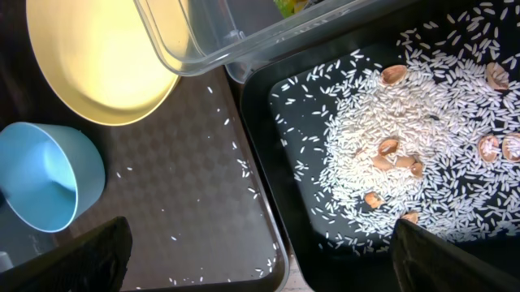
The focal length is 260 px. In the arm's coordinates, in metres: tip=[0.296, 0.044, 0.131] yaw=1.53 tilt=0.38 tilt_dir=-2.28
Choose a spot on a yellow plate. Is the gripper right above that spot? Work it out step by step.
Yellow plate: pixel (109, 78)
Going straight down, the gripper lands at: (306, 155)
Offset right in the picture ~ -0.202 m
Offset up in the picture ~ 0.065 m
Picture right, in the arm's axes = (cos(yaw), sin(yaw)) = (cos(1.53), sin(1.53)) = (0.041, 0.999)
Picture up, in the arm's axes = (-sin(yaw), cos(yaw)) = (-0.999, 0.041)
Move = offset right * picture right + offset up * picture up = -0.202 * (0.041, 0.999) + 0.065 * (-0.999, 0.041) = (-0.073, -0.199) m
Goal = tip + move = (0.296, 0.044) + (-0.073, -0.199) = (0.223, -0.155) m
Distance to move = sqrt((-0.073)**2 + (-0.199)**2) = 0.212 m
Lined up (within 0.02 m)? 0.212 >= 0.02, so no
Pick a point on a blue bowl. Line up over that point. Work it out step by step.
Blue bowl: pixel (51, 162)
Going straight down, the gripper lands at: (306, 155)
Offset right in the picture ~ -0.308 m
Offset up in the picture ~ -0.035 m
Picture right, in the arm's axes = (cos(yaw), sin(yaw)) = (cos(1.53), sin(1.53)) = (0.041, 0.999)
Picture up, in the arm's axes = (-sin(yaw), cos(yaw)) = (-0.999, 0.041)
Move = offset right * picture right + offset up * picture up = -0.308 * (0.041, 0.999) + (-0.035) * (-0.999, 0.041) = (0.022, -0.309) m
Goal = tip + move = (0.296, 0.044) + (0.022, -0.309) = (0.318, -0.265) m
Distance to move = sqrt(0.022**2 + (-0.309)**2) = 0.310 m
Lined up to begin with (within 0.02 m)? 0.310 >= 0.02, so no
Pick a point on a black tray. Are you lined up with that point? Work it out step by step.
Black tray: pixel (336, 271)
Going straight down, the gripper lands at: (306, 155)
Offset right in the picture ~ 0.031 m
Offset up in the picture ~ -0.099 m
Picture right, in the arm's axes = (cos(yaw), sin(yaw)) = (cos(1.53), sin(1.53)) = (0.041, 0.999)
Picture up, in the arm's axes = (-sin(yaw), cos(yaw)) = (-0.999, 0.041)
Move = offset right * picture right + offset up * picture up = 0.031 * (0.041, 0.999) + (-0.099) * (-0.999, 0.041) = (0.100, 0.027) m
Goal = tip + move = (0.296, 0.044) + (0.100, 0.027) = (0.396, 0.071) m
Distance to move = sqrt(0.100**2 + 0.027**2) = 0.104 m
Lined up (within 0.02 m)? 0.104 >= 0.02, so no
